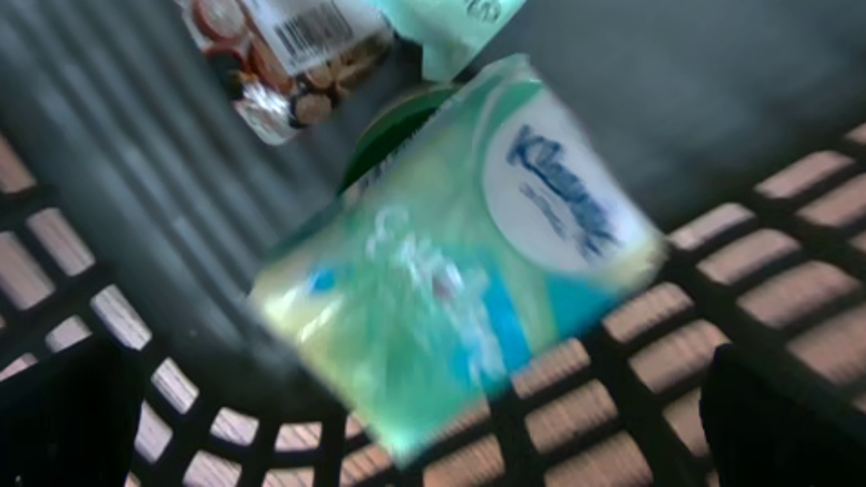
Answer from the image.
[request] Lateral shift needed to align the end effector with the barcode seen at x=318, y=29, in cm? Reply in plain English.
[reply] Measured sideways from the fingers, the position of the barcode seen at x=318, y=29 is 3.1cm to the left.
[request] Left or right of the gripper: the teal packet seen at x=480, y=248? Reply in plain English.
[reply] The teal packet seen at x=480, y=248 is positioned to the gripper's right.
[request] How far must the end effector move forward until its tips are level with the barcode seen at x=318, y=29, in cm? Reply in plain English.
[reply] In the gripper's forward direction, the gap from the tips to the barcode seen at x=318, y=29 measures 11.7cm.
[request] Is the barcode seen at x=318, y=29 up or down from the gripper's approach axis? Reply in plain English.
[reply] To aim directly at the barcode seen at x=318, y=29, the end effector must shift, in its own frame, up.
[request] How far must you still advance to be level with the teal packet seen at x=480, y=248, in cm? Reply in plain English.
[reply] The forward distance from the fingertips along the approach axis to the teal packet seen at x=480, y=248 is 2.6cm.
